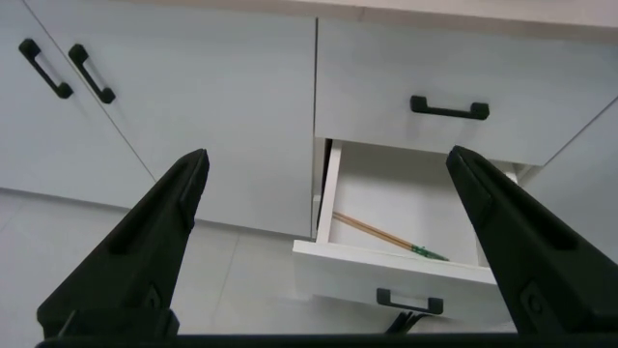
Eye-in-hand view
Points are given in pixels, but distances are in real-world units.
- Let me check the distance from pixel column 274, row 35 to pixel column 16, row 272.
- 1079 millimeters
- Distance from pixel column 452, row 79 to pixel column 249, row 252?
- 721 millimeters
- how far away is pixel column 507, row 61 from the camera in this shot
- 362 millimeters
- From this vantage point, how far off is pixel column 249, row 252?
- 922 millimeters
- Need depth of pixel column 488, row 223 from the camera.
- 103 millimeters
- Please tell me the depth of pixel column 16, row 272 as seen from the camera.
- 921 millimeters
- In terms of distance to the camera, which is greater: pixel column 452, row 79 or pixel column 342, row 278?
- Pixel column 342, row 278
- How long would a straight line from pixel column 488, row 223 to pixel column 507, row 61 be?
- 346 millimeters
